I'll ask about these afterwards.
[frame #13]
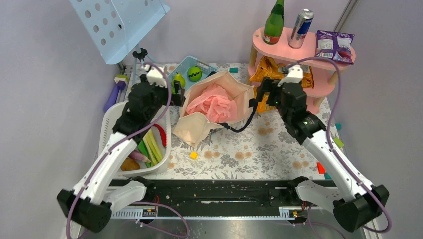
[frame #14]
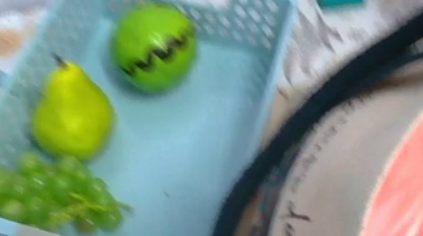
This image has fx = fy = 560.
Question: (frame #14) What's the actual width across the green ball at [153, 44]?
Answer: 78 mm

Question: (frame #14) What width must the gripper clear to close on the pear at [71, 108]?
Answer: 66 mm

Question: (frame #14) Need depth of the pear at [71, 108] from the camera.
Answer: 456 mm

